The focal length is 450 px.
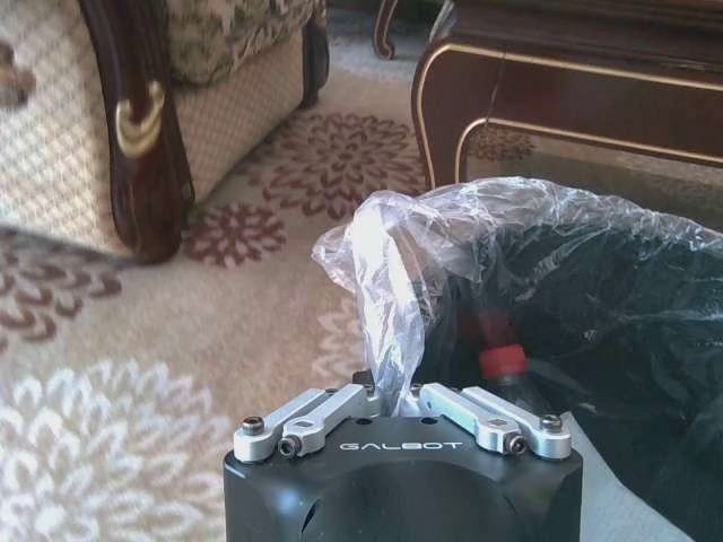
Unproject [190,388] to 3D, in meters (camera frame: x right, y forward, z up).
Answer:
(-0.254, 0.654, -0.165)

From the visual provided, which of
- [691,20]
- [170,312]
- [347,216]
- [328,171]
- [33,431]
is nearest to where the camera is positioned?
[691,20]

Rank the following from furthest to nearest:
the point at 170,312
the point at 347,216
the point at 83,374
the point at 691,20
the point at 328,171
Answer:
the point at 328,171 → the point at 347,216 → the point at 170,312 → the point at 83,374 → the point at 691,20

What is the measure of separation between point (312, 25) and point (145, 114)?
760 millimetres

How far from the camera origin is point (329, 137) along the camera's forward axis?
1.296 m

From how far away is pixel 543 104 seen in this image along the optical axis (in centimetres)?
64.0

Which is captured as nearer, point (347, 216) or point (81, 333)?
point (81, 333)

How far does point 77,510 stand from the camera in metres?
0.523

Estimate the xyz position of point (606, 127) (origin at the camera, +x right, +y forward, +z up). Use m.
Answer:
(0.349, 0.636, 0.215)

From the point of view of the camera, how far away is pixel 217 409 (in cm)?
63.3

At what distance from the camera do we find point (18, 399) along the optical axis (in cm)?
62.2

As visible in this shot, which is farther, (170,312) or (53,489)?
(170,312)

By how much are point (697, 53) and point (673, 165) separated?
91.4cm

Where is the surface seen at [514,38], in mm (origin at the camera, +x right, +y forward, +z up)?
(205, 599, 322)

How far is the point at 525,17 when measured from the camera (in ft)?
1.896

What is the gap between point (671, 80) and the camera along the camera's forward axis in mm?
581

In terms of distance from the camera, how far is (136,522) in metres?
0.518

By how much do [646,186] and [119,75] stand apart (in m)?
1.268

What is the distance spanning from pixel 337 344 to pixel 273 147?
2.321ft

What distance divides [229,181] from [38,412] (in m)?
0.646

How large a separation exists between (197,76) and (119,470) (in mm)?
636

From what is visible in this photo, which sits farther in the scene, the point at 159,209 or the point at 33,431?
the point at 159,209

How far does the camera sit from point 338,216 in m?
1.005
